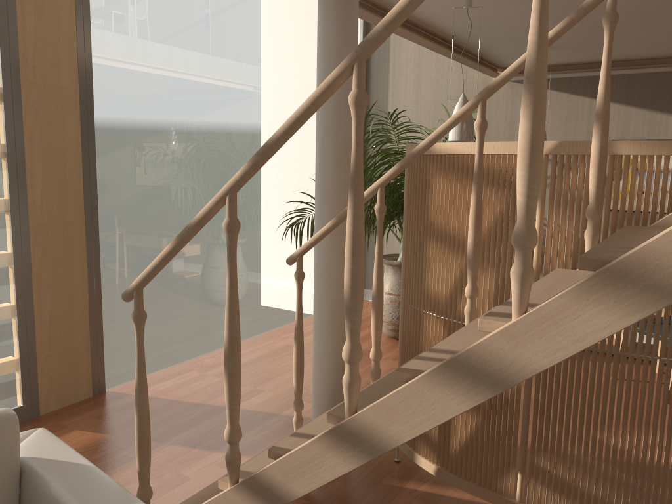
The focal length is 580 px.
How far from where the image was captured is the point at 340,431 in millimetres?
1537

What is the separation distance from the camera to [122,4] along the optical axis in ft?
12.3

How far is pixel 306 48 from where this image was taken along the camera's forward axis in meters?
5.46

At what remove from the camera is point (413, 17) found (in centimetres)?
372

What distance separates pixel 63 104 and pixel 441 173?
7.64ft

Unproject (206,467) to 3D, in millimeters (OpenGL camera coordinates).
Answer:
(-660, -1097, -2962)

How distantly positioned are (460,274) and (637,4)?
6.85 ft

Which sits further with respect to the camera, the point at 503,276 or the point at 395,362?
the point at 395,362

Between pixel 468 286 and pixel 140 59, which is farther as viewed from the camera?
pixel 140 59

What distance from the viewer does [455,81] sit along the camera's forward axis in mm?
5896

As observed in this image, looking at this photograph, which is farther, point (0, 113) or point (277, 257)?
point (277, 257)

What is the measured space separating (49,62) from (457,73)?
153 inches

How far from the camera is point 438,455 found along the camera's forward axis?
8.93ft

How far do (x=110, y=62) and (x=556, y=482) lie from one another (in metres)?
3.45

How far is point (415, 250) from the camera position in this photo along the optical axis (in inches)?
109

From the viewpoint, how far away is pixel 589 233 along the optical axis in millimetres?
2028

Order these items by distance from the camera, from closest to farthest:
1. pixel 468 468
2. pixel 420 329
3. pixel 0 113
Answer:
pixel 468 468
pixel 420 329
pixel 0 113

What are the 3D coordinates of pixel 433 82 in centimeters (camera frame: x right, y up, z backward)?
(101, 175, -602)

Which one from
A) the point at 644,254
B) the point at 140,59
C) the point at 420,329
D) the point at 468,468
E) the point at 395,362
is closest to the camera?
the point at 644,254

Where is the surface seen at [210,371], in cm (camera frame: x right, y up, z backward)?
(-94, -89, -433)

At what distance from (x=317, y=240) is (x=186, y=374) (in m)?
2.12

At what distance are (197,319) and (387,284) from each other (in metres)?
1.65

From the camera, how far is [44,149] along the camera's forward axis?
133 inches
